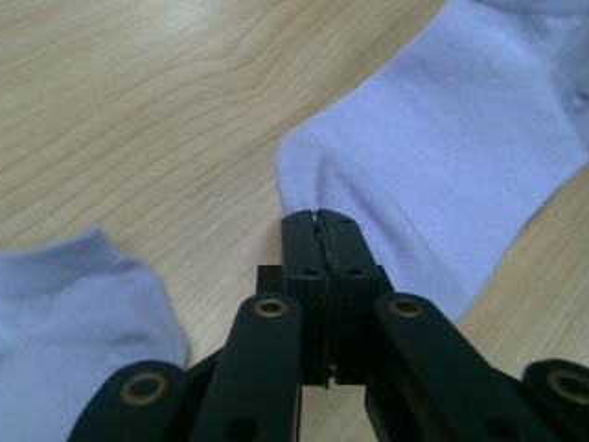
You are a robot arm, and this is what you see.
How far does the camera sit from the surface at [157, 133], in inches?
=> The z-distance from the camera to the surface at [157, 133] is 7 inches.
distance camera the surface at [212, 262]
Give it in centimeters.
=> The range from the camera to the surface at [212, 262] is 16 centimeters.
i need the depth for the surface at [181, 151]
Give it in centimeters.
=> The z-distance from the camera to the surface at [181, 151] is 18 centimeters.
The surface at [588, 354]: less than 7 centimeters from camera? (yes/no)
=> No.
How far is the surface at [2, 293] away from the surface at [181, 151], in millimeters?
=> A straight line from the surface at [2, 293] to the surface at [181, 151] would be 89 millimeters long.
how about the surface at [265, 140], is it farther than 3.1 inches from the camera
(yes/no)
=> Yes.
